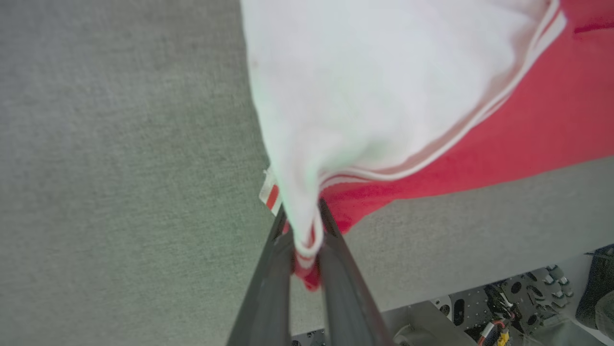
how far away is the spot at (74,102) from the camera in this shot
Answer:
around 0.096 m
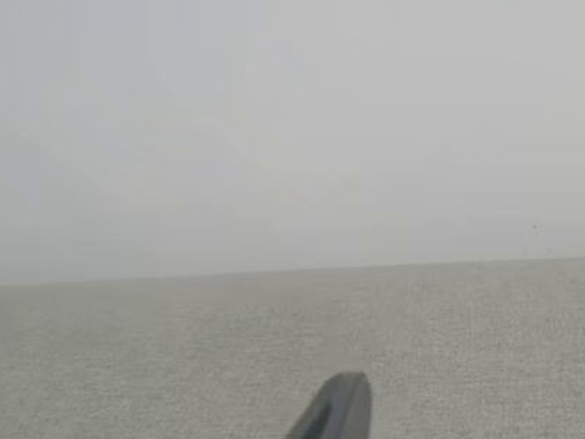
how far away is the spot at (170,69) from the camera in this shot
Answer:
around 0.624 m
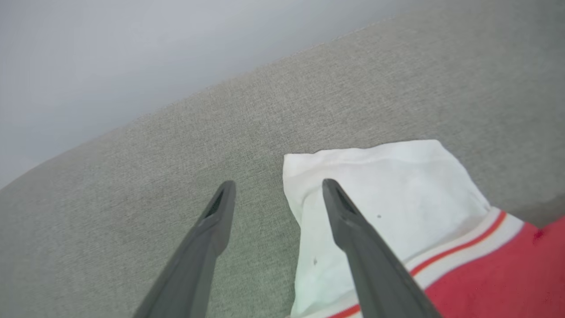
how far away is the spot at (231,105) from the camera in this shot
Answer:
around 0.207 m
